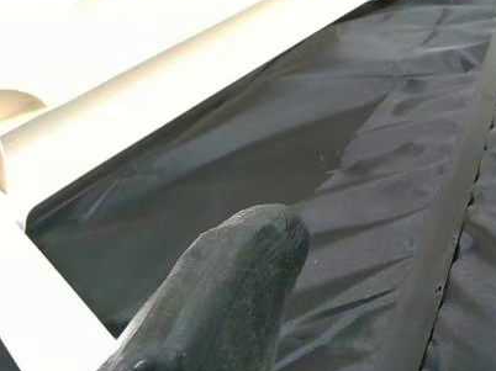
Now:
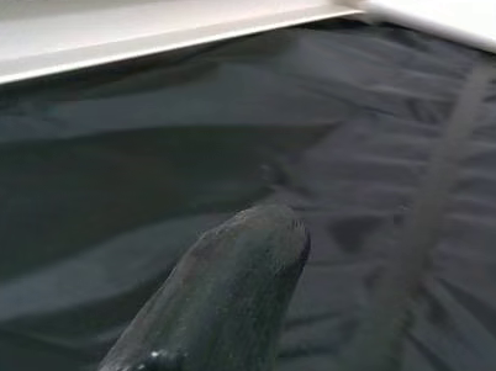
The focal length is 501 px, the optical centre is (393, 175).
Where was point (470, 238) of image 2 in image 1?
out of view
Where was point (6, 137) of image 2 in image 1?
[126, 193]
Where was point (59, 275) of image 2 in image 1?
hidden
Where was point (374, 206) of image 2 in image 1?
[418, 162]
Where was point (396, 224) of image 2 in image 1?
[439, 173]
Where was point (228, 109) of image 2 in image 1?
[286, 117]
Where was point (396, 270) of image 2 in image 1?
[441, 213]
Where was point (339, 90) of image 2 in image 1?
[380, 68]
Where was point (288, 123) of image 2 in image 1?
[337, 113]
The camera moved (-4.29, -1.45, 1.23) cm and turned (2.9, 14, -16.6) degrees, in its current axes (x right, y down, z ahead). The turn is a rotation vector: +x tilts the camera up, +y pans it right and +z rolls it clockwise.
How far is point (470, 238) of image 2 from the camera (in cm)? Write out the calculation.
Same point in image 1: out of view, so can't triangulate
Depth by eye ~ 24.1 cm
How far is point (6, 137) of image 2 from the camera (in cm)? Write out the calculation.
Same point in image 1: (126, 193)
Lens distortion: small
Without the rotation = (126, 193) rotated by (-2.9, -14, 16.6) degrees = (-53, 113)
Shift in x = -53 - 6 = -59 px
Pixels from centre = -53 - 393 = -446 px
Depth = (focal length * move right - pixels from centre * move ahead) / shift = (501 * (-4.29) - (-446) * 1.23) / (-59) = (-2149.29 - (-548.58)) / (-59) = -1600.71 / (-59) = 27.1 cm
